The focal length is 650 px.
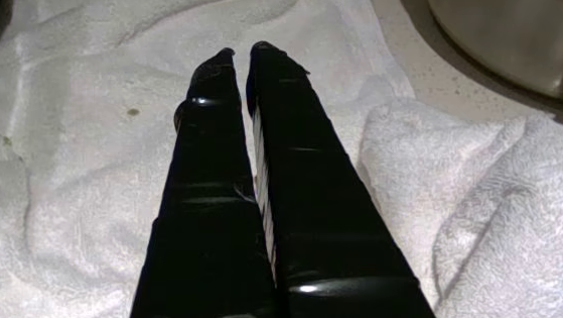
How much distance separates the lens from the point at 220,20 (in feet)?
1.593

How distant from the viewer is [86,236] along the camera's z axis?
348 millimetres

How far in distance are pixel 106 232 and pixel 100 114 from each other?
0.092 m

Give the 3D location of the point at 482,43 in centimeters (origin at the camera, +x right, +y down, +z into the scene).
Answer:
(13.8, -8.0, 46.1)

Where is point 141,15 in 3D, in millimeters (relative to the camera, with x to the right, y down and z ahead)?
(-105, -107, 470)

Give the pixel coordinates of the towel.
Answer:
(118, 34)

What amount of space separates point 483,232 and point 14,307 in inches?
9.09

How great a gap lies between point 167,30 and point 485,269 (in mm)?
281

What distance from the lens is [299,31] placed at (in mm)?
492

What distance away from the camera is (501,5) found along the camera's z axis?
432mm

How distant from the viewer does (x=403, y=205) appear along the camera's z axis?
1.191 feet

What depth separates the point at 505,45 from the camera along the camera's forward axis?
45.0 centimetres

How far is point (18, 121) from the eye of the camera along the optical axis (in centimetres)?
39.7

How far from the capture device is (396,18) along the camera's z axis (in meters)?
0.521
